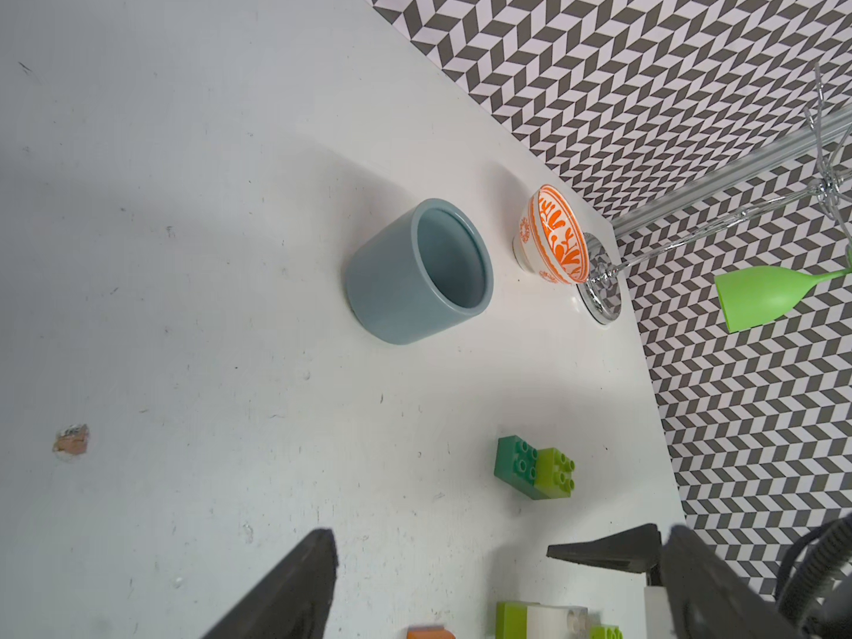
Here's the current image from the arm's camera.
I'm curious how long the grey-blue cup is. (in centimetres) 10.3 cm
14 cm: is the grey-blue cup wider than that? No
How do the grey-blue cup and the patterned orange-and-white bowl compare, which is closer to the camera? The grey-blue cup
